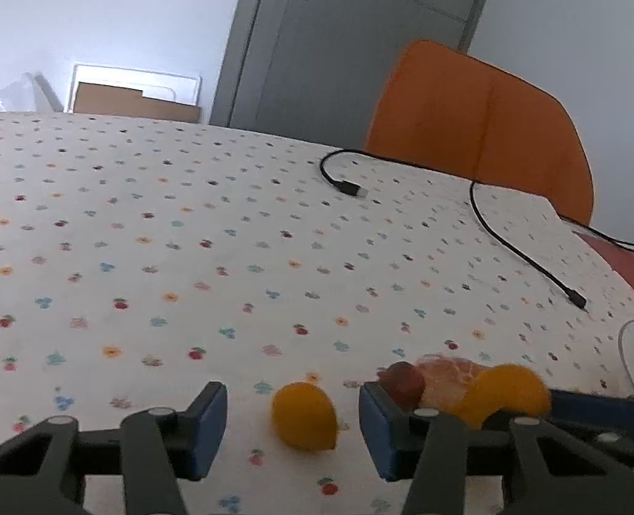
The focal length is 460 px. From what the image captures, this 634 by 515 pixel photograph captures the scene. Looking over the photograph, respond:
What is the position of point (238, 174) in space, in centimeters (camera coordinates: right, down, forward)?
(-6.4, -6.9, 37.5)

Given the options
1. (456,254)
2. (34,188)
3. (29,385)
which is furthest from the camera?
(456,254)

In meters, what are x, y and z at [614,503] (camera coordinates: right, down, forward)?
(0.049, 0.039, 0.055)

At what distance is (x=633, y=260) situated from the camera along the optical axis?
0.578 meters

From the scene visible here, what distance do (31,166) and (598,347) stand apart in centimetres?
46.2

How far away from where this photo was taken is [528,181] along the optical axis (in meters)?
0.788

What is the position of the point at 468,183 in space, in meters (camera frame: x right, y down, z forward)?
(0.191, -0.094, 0.555)

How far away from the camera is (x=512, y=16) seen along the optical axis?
1.412 metres

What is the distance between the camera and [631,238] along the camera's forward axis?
95.4 cm

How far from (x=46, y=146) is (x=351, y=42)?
148.0 centimetres

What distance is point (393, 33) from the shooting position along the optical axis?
158.9cm

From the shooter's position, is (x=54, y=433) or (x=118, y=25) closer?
(x=54, y=433)

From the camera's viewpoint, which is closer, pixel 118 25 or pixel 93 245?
pixel 93 245

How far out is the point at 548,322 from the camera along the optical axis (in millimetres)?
319

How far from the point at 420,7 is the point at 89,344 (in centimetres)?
176.6

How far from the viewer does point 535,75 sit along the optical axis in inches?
51.68

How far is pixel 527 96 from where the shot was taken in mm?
770

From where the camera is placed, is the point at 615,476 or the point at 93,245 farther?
the point at 93,245

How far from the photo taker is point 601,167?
1061 millimetres

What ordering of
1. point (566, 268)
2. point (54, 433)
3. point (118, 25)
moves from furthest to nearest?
point (118, 25) > point (566, 268) > point (54, 433)

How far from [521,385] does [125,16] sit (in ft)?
5.452

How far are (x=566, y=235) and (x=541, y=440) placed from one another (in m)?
0.517

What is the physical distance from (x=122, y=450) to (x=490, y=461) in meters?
0.079
